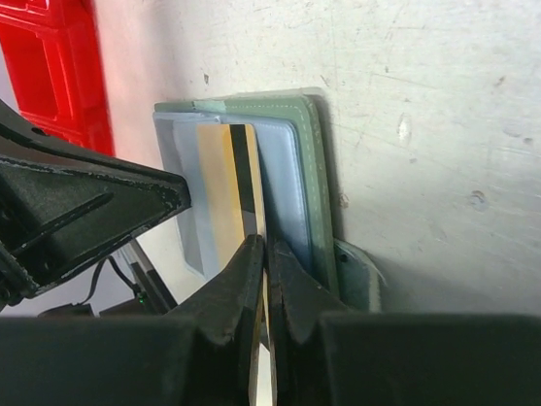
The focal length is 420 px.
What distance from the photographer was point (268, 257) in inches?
5.11

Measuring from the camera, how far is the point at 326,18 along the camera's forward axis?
0.333 feet

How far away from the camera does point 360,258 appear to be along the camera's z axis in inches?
4.51

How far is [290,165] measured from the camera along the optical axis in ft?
0.410

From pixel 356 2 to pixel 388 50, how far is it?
0.014 meters

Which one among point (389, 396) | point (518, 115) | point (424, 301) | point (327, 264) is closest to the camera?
point (389, 396)

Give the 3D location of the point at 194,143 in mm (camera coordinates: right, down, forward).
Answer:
(-35, -27, 193)

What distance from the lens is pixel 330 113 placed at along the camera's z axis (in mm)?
111

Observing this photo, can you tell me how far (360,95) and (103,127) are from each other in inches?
16.52

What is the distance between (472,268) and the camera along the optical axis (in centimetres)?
8.5

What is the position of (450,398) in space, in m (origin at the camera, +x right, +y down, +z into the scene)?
(0.013, 0.014, 0.030)

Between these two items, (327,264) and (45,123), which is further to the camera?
(45,123)

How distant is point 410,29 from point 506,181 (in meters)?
0.034

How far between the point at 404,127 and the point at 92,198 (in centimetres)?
15.5

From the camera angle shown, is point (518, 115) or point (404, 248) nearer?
point (518, 115)

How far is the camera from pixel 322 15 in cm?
10.2

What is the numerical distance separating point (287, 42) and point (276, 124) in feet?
0.078

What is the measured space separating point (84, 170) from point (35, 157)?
2.1cm

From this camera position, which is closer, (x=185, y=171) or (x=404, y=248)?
(x=404, y=248)

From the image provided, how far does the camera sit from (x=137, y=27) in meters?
0.254

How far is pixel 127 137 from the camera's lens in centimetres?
39.0

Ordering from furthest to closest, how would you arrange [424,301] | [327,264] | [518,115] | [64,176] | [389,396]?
1. [64,176]
2. [327,264]
3. [424,301]
4. [518,115]
5. [389,396]

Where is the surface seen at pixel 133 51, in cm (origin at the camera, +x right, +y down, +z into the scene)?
(-9.1, -10.1, 27.9)
